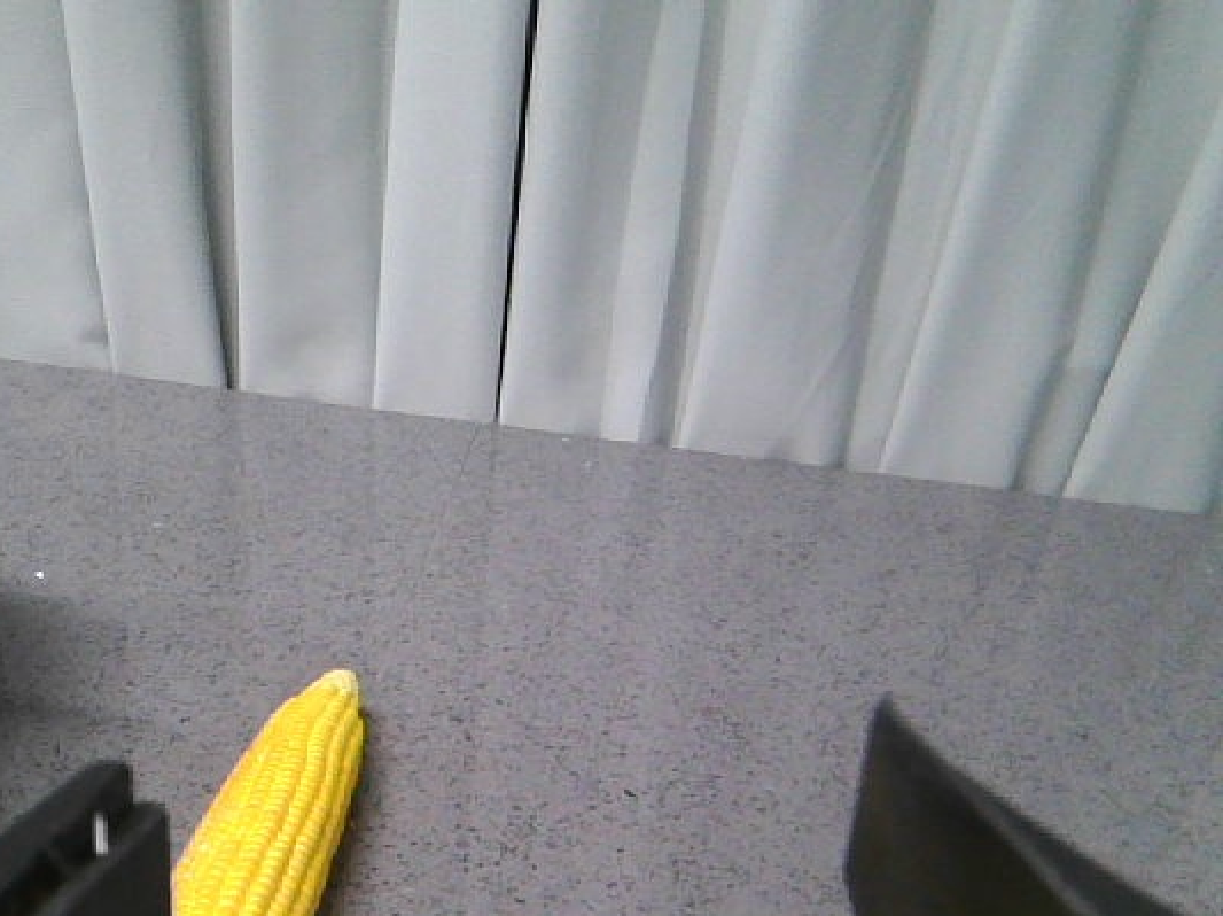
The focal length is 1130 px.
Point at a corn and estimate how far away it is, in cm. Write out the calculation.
Pixel: (271, 864)
Edge pixels: (188, 840), (327, 888)
Size in pixels = sqrt((327 - 188)^2 + (888 - 840)^2) = 147 px
True size: about 5.0 cm
Distance from the camera = focal length * true size / size in pixels = 1130 * 5.0 / 147 = 38.4 cm
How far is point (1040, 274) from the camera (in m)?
0.688
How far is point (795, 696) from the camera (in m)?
0.550
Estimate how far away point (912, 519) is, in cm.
71.8
